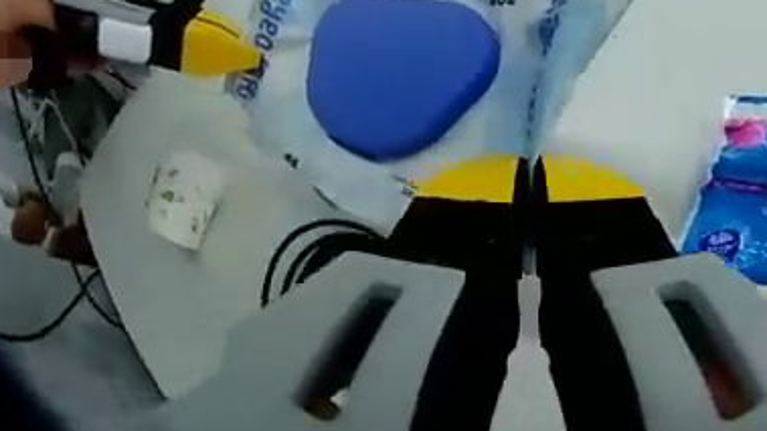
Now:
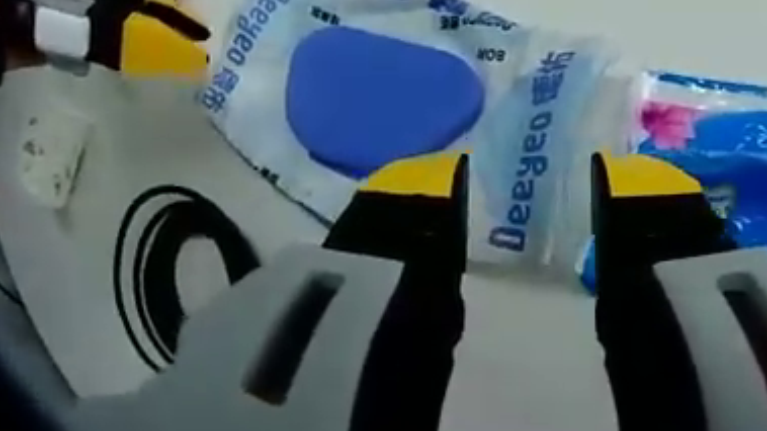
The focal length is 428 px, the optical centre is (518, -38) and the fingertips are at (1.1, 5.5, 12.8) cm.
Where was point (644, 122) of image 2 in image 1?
[727, 134]
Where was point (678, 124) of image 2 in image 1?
[754, 133]
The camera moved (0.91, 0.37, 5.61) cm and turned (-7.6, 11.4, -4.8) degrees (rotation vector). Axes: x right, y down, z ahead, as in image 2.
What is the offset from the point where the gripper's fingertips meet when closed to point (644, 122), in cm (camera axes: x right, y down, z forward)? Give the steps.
Same point in image 1: (727, 134)
Lens distortion: too large to triangulate
Estimated depth ≈ 17.1 cm
Right of the camera ≈ 5.5 cm
Down from the camera ≈ 6.9 cm
Offset = (right, down, depth) − fingertips = (5.5, 6.9, 17.1) − (1.1, 5.5, 12.8) = (4.4, 1.4, 4.3) cm
Between the fingers? no
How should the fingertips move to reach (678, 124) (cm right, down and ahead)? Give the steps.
Same point in image 1: (754, 133)
Lens distortion: too large to triangulate
Estimated depth ≈ 17.0 cm
Right of the camera ≈ 7.1 cm
Down from the camera ≈ 7.1 cm
Offset = (right, down, depth) − fingertips = (7.1, 7.1, 17.0) − (1.1, 5.5, 12.8) = (6.0, 1.6, 4.2) cm
Between the fingers? no
